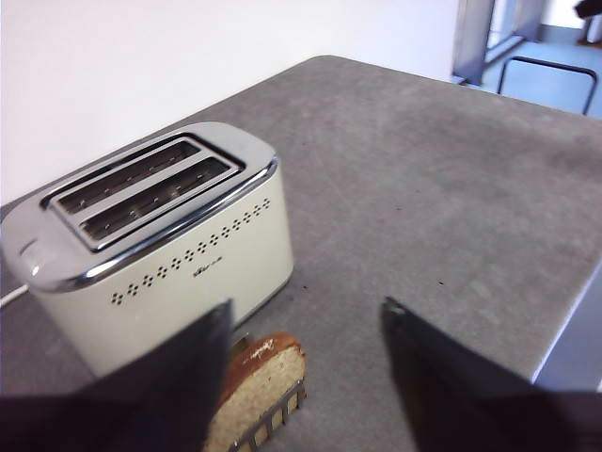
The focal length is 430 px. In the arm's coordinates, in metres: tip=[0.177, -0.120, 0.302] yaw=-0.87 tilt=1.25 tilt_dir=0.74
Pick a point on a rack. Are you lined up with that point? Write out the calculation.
Rack: pixel (273, 424)
Going straight down, the gripper lands: below the picture
Gap right in the picture ≈ -0.065 m
Gap up in the picture ≈ 0.103 m
Picture right, in the arm's axes = (cos(yaw), sin(yaw)) = (cos(-0.87), sin(-0.87)) = (0.645, -0.764)
Picture up, in the arm's axes = (-sin(yaw), cos(yaw)) = (0.764, 0.645)
Move = gap right · picture right + gap up · picture up = -0.065 · (0.645, -0.764) + 0.103 · (0.764, 0.645) = (0.037, 0.116) m
New position = tip + move = (0.177, -0.120) + (0.037, 0.116) = (0.214, -0.004) m
Length of the move = √(0.037² + 0.116²) = 0.122 m
Lined up (within 0.02 m)? 0.122 ≥ 0.02, so no
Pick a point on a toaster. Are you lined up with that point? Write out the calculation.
Toaster: pixel (160, 240)
Going straight down, the gripper lands: below the picture
Gap right in the picture ≈ -0.136 m
Gap up in the picture ≈ 0.179 m
Picture right, in the arm's axes = (cos(yaw), sin(yaw)) = (cos(-0.87), sin(-0.87)) = (0.645, -0.764)
Picture up, in the arm's axes = (-sin(yaw), cos(yaw)) = (0.764, 0.645)
Move = gap right · picture right + gap up · picture up = -0.136 · (0.645, -0.764) + 0.179 · (0.764, 0.645) = (0.049, 0.219) m
New position = tip + move = (0.177, -0.120) + (0.049, 0.219) = (0.226, 0.099) m
Length of the move = √(0.049² + 0.219²) = 0.224 m
Lined up (within 0.02 m)? 0.224 ≥ 0.02, so no
